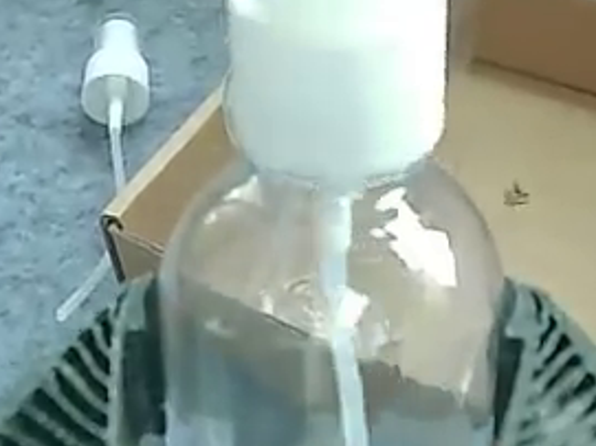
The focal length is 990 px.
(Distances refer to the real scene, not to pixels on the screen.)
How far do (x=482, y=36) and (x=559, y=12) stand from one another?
3.2 centimetres

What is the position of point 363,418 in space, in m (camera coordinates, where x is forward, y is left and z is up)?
(0.114, -0.008, -0.022)

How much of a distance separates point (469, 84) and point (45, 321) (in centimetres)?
16.3

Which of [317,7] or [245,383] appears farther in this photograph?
[245,383]

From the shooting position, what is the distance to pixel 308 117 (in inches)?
3.79

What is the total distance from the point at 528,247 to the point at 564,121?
0.058 meters

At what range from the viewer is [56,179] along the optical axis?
32.9 cm

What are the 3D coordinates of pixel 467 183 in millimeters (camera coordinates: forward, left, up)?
(314, -54, 12)

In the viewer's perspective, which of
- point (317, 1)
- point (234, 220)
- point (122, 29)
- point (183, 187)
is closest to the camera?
point (317, 1)

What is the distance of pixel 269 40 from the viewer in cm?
9.2

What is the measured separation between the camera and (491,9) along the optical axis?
1.101 ft

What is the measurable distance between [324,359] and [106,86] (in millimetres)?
239

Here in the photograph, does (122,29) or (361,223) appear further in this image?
(122,29)

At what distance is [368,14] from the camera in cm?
9.0

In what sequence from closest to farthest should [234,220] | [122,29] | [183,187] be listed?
[234,220] < [183,187] < [122,29]

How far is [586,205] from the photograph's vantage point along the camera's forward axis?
304 mm

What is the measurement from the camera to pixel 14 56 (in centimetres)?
37.4

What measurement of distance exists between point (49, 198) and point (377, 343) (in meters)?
0.231

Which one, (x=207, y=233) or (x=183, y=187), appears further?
(x=183, y=187)

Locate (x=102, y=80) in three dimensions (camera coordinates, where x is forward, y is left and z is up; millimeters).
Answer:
(329, 65, 47)

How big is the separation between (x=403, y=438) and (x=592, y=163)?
0.221 metres

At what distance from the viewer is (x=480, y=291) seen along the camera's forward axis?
0.380ft

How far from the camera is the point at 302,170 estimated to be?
10.1 cm
